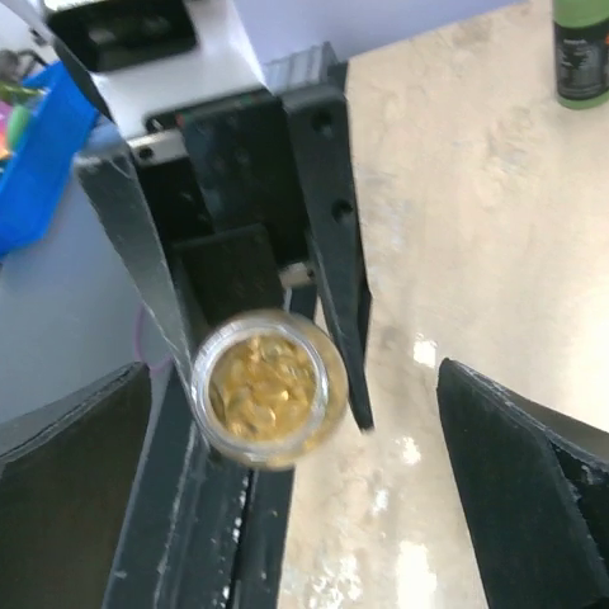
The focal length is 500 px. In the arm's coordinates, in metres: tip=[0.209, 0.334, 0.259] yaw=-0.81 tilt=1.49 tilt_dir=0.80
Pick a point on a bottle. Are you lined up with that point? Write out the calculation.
Bottle: pixel (586, 24)
Spot straight below the gripper: (328, 407)
Error right in the image ≈ 0.176 m
Error up in the image ≈ 0.324 m
Image right, in the arm's axes = (cos(yaw), sin(yaw)) = (cos(-0.81), sin(-0.81)) = (0.689, -0.724)
Image up, in the arm's axes = (-sin(yaw), cos(yaw)) = (0.724, 0.689)
Move = error right × image right + error up × image up = 0.176 × (0.689, -0.724) + 0.324 × (0.724, 0.689) = (0.356, 0.096) m
Target = tip + move = (0.209, 0.334) + (0.356, 0.096) = (0.565, 0.430) m
Length of the move = √(0.356² + 0.096²) = 0.369 m
Lined up (within 0.02 m)? 0.369 ≥ 0.02, so no
